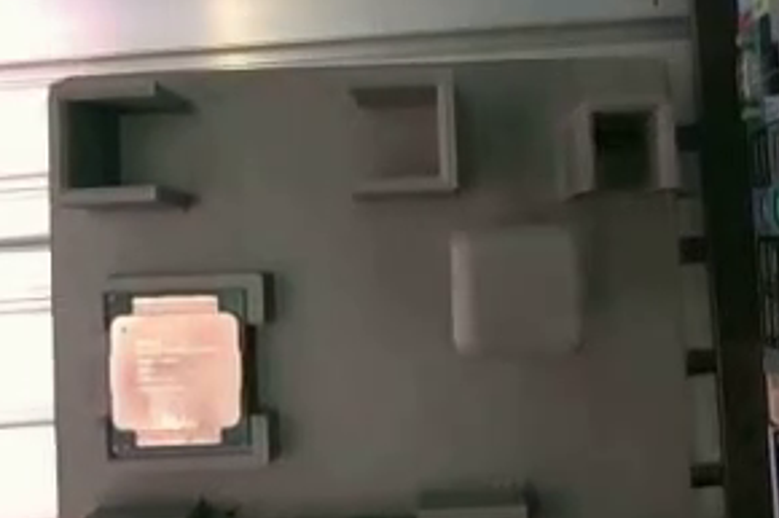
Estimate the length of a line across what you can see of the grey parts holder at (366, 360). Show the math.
Actual size ~ 22.2 cm
Opposite edges: (58, 378), (699, 358)
Size in pixels = sqrt((699 - 58)**2 + (378 - 358)**2) = 641 px
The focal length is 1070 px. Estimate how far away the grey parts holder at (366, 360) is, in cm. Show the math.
Depth = focal length * actual size / size in pixels = 1070 * 22.2 / 641 = 37.1 cm
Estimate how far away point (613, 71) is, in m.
0.373
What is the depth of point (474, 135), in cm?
37.1
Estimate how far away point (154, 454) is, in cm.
35.3
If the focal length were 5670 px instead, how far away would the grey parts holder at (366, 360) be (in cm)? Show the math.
Depth = focal length * actual size / size in pixels = 5670 * 22.2 / 641 = 196.4 cm
